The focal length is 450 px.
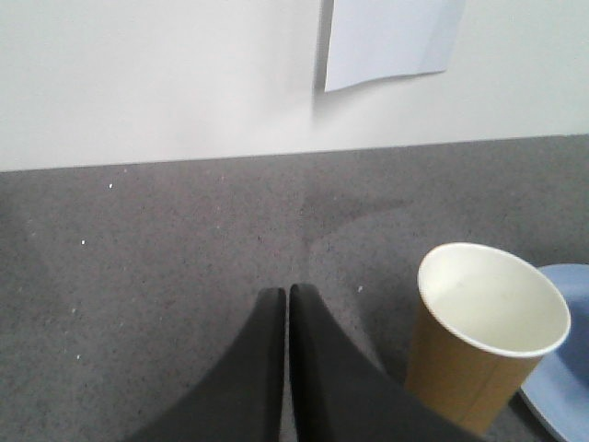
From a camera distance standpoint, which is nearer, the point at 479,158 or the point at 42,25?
the point at 42,25

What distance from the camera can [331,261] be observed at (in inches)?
19.18

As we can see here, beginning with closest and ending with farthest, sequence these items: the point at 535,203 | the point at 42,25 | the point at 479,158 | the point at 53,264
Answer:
the point at 53,264 → the point at 42,25 → the point at 535,203 → the point at 479,158

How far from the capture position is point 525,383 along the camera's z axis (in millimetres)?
356

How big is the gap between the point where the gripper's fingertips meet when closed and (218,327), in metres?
0.308

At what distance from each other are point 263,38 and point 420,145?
29.6 centimetres

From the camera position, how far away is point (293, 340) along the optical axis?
0.103 m

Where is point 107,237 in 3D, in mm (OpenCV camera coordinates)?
(-196, 39, 503)

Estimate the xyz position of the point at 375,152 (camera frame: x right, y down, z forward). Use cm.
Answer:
(13.2, -7.3, 67.9)

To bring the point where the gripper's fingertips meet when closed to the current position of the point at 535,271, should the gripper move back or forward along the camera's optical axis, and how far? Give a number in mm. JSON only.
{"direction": "forward", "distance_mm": 190}

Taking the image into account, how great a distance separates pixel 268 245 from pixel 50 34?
339 millimetres

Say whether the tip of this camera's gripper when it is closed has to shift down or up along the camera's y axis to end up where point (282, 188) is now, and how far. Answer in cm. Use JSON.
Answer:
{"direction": "up", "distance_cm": 4.7}

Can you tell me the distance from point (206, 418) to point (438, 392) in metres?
0.281

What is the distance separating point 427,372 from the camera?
304mm

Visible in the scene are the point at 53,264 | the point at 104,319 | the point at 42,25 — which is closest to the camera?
the point at 104,319

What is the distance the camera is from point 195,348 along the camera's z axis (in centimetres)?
39.1

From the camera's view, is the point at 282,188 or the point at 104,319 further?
the point at 282,188

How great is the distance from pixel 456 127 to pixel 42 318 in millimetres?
595

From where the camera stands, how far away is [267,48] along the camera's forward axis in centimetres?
57.0

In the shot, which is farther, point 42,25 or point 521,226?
point 521,226

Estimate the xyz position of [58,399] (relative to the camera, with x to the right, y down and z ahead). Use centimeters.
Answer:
(-17.4, 15.1, 35.1)

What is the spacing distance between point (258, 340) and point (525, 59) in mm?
695

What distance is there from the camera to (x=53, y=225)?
517mm

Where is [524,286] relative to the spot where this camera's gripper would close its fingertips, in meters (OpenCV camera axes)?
(0.162, 0.028, 0.195)

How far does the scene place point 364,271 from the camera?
18.80 inches

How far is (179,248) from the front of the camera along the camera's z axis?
0.492m

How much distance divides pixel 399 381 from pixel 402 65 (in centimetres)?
40.1
